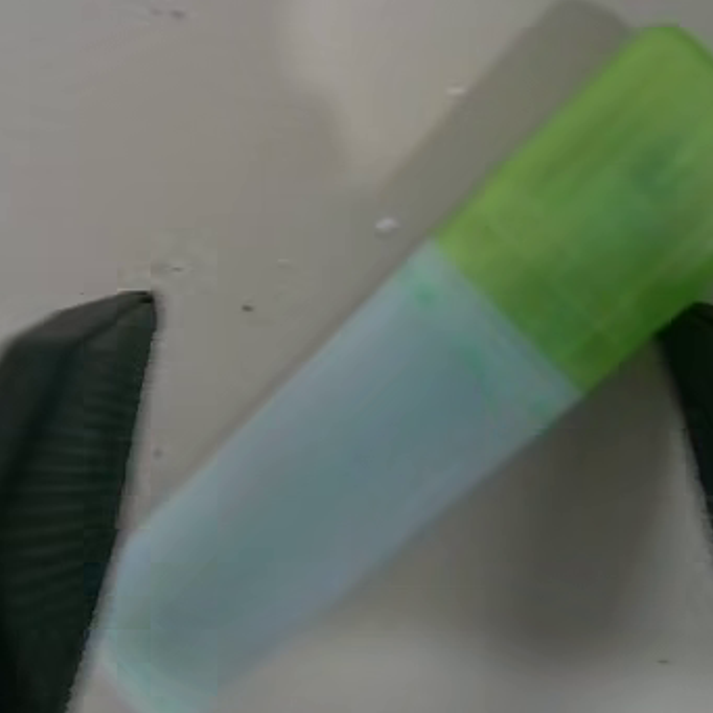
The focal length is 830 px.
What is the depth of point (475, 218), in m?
0.091
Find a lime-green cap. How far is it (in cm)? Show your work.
Location: (665, 172)
Endpoints: (549, 122), (707, 285)
Size in the image = √((707 − 549)² + (285 − 122)²) = 227 px
Real size ≈ 2.4 cm
Distance = focal length × real size ÷ size in the image = 830 × 2.4 ÷ 227 = 8.8 cm
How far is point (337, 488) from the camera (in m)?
0.101
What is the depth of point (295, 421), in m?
0.104
